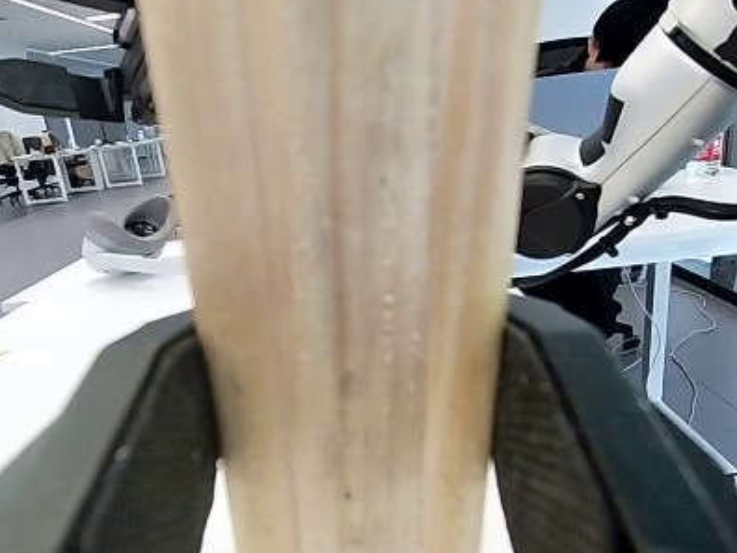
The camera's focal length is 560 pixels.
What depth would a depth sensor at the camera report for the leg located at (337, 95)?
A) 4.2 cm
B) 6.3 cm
B
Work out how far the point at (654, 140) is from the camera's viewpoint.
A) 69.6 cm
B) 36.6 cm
B
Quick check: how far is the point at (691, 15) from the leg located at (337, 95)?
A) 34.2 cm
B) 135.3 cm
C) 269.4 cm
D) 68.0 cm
A
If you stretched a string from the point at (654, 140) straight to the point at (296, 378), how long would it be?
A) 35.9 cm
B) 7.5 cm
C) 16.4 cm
A
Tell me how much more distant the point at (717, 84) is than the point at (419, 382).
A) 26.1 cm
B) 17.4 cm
A
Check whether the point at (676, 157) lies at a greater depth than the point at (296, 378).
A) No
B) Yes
B
